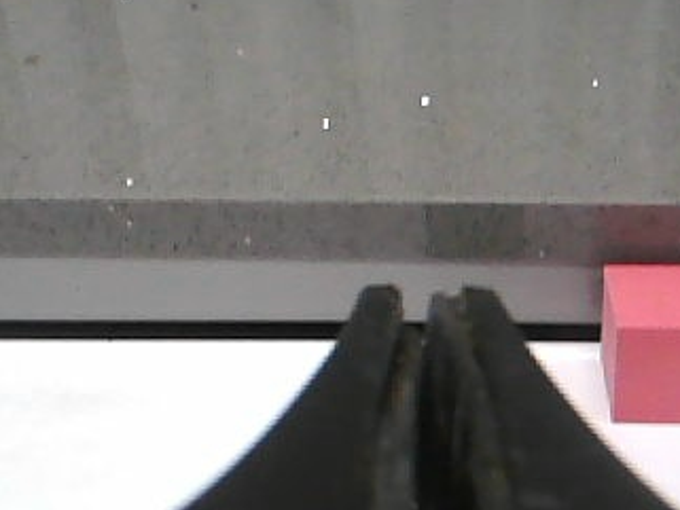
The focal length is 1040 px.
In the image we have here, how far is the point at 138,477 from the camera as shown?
0.54 m

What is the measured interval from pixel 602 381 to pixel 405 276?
0.407ft

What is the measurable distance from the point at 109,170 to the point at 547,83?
30.1 cm

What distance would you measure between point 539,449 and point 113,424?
51.6 centimetres

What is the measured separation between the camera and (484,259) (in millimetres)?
587

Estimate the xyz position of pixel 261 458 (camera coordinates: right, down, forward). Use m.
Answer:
(-0.006, 0.015, 0.081)

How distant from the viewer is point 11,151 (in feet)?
2.17

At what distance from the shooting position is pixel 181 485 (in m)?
0.53

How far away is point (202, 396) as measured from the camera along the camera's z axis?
588mm

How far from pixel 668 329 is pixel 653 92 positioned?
24.0cm

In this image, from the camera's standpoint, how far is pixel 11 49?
84.1 centimetres

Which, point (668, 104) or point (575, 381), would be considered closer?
point (575, 381)

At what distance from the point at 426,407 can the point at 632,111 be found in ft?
1.92

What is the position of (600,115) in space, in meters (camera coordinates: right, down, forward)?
(0.169, -0.090, 0.660)

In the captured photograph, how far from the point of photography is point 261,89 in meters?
0.74

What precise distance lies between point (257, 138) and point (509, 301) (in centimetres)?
18.9

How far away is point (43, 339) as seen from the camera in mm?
649

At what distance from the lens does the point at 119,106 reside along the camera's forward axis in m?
0.72

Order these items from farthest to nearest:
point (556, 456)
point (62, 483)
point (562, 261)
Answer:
point (562, 261)
point (62, 483)
point (556, 456)

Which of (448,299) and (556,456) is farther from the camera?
(448,299)

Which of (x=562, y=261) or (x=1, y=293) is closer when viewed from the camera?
(x=562, y=261)

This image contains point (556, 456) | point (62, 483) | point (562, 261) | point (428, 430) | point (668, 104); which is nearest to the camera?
point (556, 456)

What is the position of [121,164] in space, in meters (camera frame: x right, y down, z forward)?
(-0.130, -0.055, 0.638)
